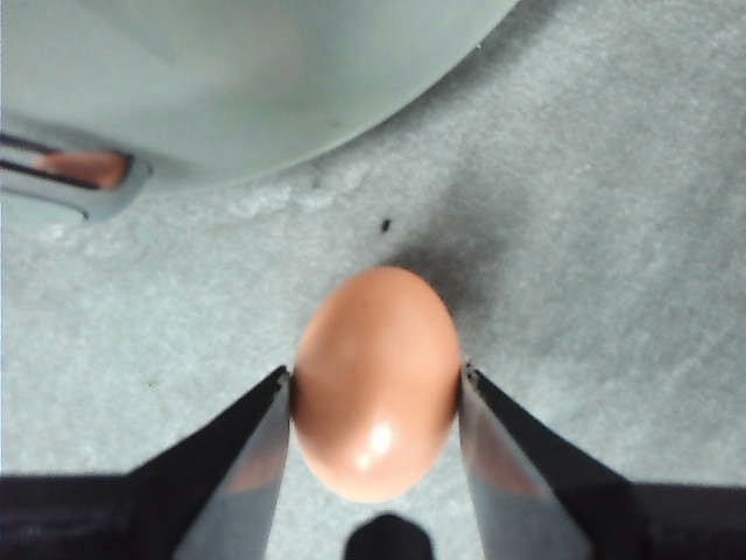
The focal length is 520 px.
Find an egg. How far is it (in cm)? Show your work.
Pixel: (379, 355)
Edges: (361, 500), (389, 266)
Apparent span = √((389 - 361)² + (500 - 266)²) = 236 px
True span ≈ 5.5 cm
Depth = focal length · true span / apparent span = 520 · 5.5 / 236 = 12.1 cm
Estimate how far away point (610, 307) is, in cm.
14.8
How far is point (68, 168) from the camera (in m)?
0.117
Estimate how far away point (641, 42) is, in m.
0.142
